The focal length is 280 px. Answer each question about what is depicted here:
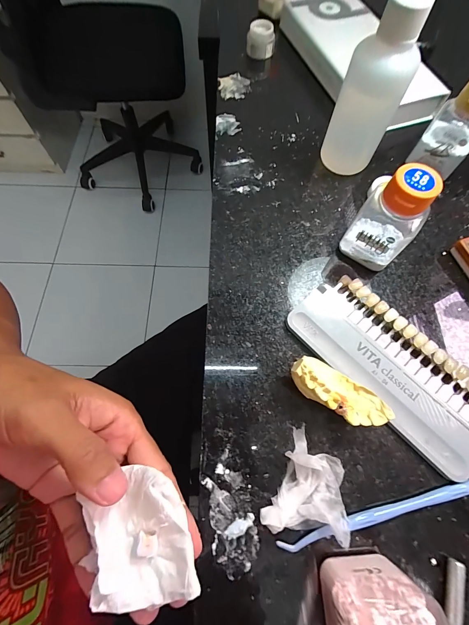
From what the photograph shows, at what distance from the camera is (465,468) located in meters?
0.171

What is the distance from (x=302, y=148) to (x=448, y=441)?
10.98 inches

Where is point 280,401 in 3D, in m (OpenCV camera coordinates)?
(0.032, 0.061, 0.190)

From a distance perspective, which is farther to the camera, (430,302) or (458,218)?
(458,218)

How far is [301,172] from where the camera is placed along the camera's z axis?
0.266 m

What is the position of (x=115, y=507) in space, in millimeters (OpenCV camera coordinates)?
(-62, 103, 145)

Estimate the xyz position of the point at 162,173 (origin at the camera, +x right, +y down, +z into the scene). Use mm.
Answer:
(-319, -619, 1227)

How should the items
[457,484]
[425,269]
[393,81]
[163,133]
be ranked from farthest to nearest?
[163,133] → [425,269] → [393,81] → [457,484]

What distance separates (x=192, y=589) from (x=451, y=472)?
0.162 m

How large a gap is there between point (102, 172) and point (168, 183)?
29.0 cm

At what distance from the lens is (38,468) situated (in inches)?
6.40

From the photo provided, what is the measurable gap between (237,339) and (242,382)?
0.032 metres

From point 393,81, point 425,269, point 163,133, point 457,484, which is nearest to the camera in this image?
point 457,484

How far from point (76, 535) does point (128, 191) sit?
1.329m

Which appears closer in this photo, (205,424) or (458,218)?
(205,424)

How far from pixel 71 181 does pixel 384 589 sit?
157.0 cm

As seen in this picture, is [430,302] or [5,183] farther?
[5,183]

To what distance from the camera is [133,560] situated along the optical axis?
0.137 meters

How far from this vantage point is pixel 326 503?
0.538ft

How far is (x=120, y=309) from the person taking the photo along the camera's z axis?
1229mm

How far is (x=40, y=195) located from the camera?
51.28 inches

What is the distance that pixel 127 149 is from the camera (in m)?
1.234

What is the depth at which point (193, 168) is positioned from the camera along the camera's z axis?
49.09 inches
